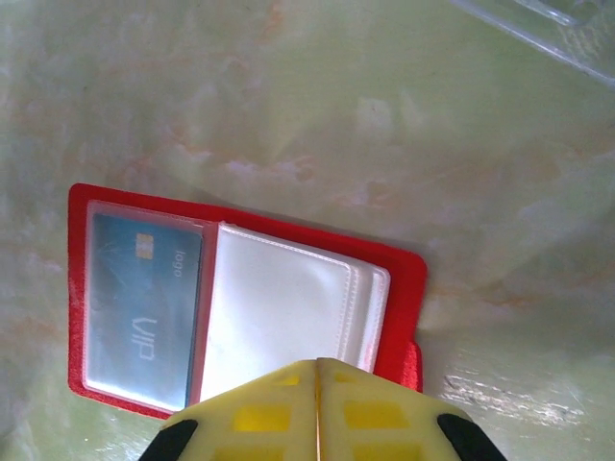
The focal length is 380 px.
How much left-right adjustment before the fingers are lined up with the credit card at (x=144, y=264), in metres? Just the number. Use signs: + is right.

-0.078

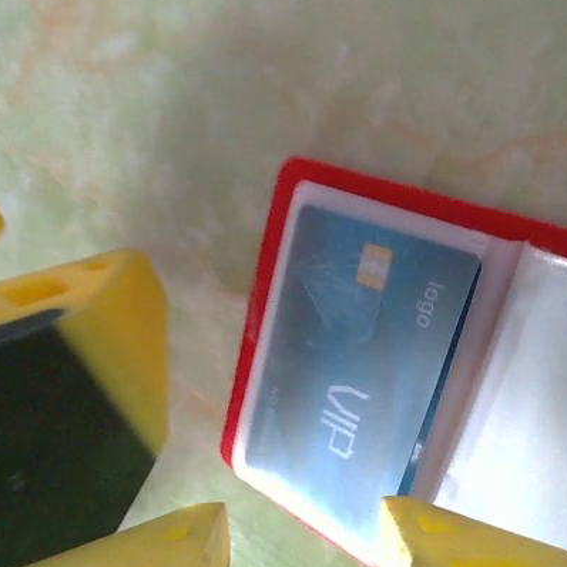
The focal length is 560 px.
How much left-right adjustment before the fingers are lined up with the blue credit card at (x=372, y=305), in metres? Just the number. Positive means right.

+0.019

